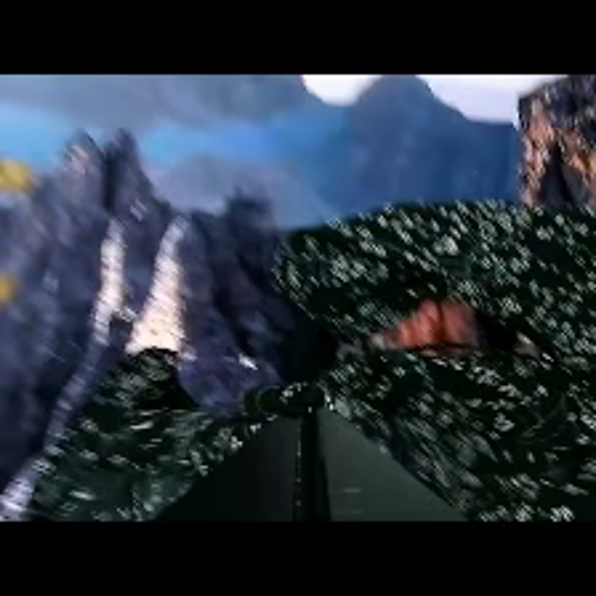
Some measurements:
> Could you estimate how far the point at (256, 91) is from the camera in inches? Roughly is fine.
22
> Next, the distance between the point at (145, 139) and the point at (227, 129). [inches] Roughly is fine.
3
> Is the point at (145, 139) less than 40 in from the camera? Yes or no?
yes
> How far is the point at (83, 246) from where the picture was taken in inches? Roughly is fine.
20
